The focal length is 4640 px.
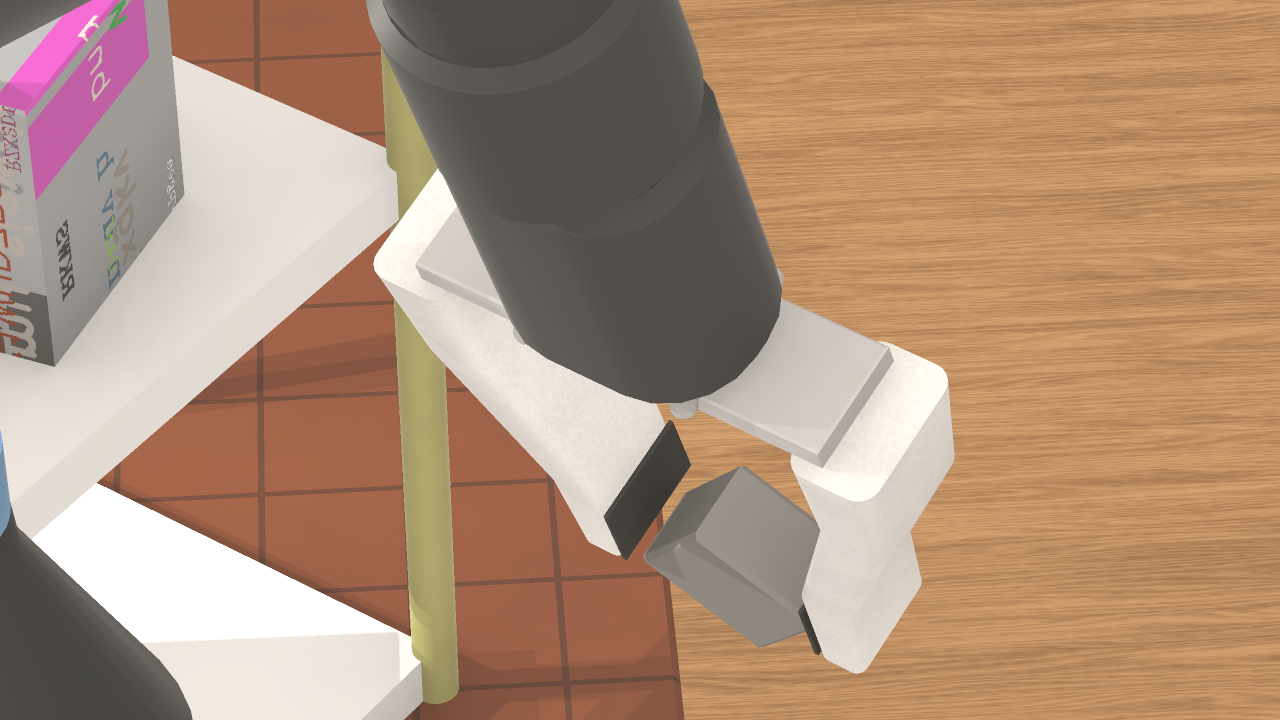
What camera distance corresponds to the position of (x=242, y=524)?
1.261 metres

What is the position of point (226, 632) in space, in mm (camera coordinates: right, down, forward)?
(-108, 71, 1208)

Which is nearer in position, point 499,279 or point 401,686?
point 499,279

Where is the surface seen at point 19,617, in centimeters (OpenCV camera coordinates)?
(-11.1, 4.6, 83.1)

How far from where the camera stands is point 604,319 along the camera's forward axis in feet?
2.575

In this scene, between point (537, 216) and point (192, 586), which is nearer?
point (537, 216)

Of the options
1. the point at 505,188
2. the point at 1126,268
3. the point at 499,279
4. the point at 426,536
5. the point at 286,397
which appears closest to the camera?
the point at 505,188

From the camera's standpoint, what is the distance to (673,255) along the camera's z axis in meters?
0.769

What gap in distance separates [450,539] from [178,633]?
83 mm

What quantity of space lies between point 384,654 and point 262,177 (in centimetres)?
16.3

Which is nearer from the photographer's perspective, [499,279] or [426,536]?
[499,279]

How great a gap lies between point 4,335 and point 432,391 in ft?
0.444

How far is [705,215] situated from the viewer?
30.26 inches

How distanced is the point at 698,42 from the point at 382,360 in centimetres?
165.6

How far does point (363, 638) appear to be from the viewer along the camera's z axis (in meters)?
1.206

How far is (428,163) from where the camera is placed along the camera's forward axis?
1.093 m

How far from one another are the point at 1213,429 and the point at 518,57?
198.3 centimetres

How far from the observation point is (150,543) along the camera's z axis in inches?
48.58

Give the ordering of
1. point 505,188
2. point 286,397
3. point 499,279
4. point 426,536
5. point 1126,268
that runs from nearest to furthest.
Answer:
point 505,188 < point 499,279 < point 426,536 < point 286,397 < point 1126,268

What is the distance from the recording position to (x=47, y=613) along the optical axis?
0.837 meters

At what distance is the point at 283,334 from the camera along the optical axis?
132.1 centimetres

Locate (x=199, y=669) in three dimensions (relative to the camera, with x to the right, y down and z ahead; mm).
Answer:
(-114, 80, 1198)

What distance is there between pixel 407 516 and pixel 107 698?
32.4 centimetres
